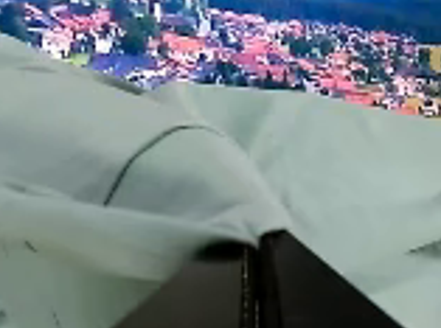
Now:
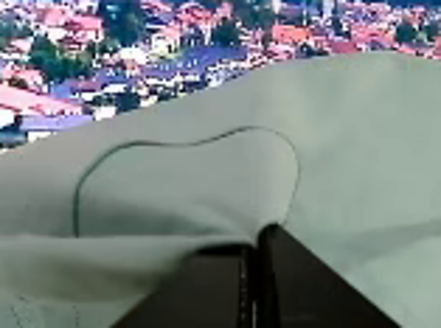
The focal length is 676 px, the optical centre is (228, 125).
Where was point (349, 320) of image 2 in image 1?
on the gripper
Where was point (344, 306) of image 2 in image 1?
on the gripper
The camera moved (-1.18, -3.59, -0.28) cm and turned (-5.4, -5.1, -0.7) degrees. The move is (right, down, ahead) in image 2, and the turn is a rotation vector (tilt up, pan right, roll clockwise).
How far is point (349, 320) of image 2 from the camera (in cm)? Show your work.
Match in image 1: it moves with the camera, so can't triangulate
Estimated depth ≈ 12.0 cm
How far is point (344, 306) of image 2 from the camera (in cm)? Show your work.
Match in image 1: it moves with the camera, so can't triangulate
Estimated depth ≈ 12.4 cm
